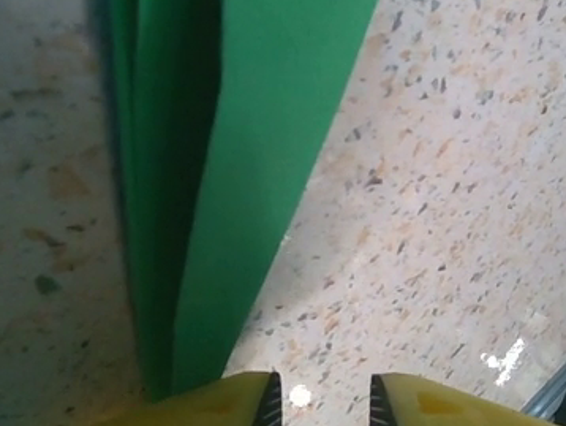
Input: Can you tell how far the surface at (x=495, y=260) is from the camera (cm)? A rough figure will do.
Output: About 15 cm.
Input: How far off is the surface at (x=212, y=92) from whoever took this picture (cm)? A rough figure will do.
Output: Roughly 6 cm.
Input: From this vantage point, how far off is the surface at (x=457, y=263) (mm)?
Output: Around 139 mm.
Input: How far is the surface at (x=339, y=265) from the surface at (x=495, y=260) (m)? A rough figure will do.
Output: That's roughly 0.07 m.
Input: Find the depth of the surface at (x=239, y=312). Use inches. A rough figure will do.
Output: I'd say 3 in.
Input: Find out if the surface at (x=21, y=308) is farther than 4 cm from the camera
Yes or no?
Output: Yes.
